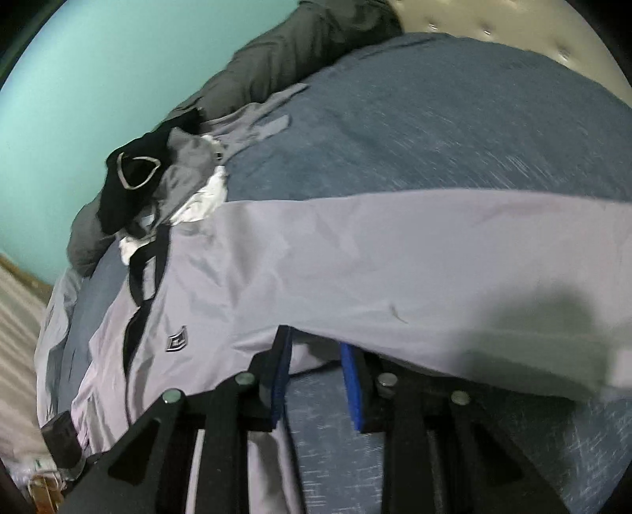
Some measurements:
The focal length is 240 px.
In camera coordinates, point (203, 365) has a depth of 8.0 in.
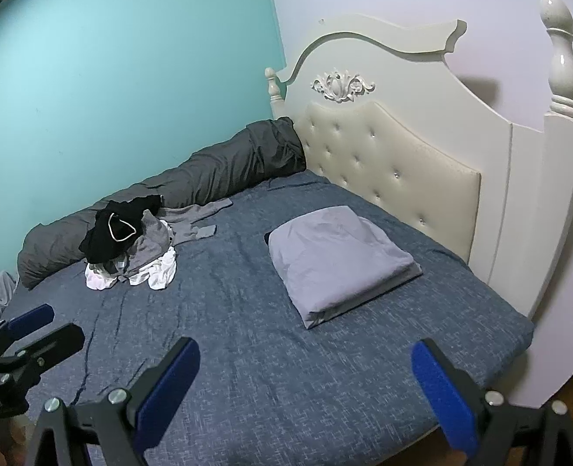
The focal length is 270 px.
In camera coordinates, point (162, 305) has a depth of 26.4 in.
